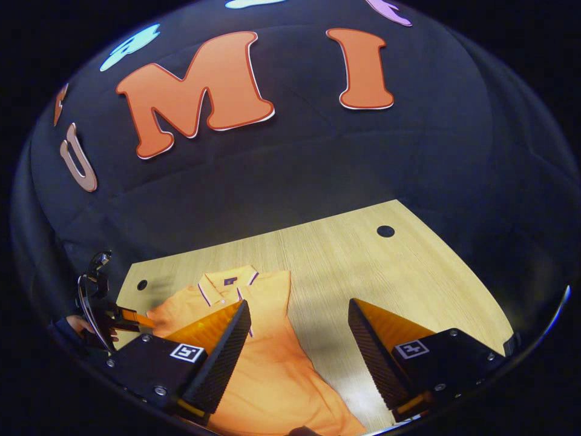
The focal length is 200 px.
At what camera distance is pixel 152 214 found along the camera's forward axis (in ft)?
1.60

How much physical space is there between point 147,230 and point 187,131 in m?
0.41

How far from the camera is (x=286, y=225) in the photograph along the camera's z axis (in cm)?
62.4

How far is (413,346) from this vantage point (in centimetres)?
5.7

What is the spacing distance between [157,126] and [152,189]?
0.20m

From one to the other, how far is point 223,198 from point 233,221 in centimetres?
9.5

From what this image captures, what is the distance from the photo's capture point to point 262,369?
0.828 ft

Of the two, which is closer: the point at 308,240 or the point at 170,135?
the point at 170,135

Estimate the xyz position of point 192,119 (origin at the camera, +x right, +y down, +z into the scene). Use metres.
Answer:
(-0.214, -0.245, 0.332)

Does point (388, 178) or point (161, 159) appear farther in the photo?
point (388, 178)

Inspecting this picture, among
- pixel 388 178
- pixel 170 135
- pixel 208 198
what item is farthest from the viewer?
pixel 388 178

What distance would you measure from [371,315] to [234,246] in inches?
21.85

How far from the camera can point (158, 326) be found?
34.6cm

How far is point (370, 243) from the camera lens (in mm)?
499

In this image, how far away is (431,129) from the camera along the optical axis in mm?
424

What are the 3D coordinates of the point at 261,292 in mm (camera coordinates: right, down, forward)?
(-69, 198, 420)

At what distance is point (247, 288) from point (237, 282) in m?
0.04

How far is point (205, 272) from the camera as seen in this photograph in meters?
0.52

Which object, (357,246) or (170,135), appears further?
(357,246)

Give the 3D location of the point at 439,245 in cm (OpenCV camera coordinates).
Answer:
(41.2, 8.3, 41.8)

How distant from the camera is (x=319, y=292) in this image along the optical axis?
0.40 meters

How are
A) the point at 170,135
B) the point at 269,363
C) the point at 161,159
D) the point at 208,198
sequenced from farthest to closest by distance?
1. the point at 208,198
2. the point at 161,159
3. the point at 170,135
4. the point at 269,363

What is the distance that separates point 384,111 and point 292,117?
24.3 cm
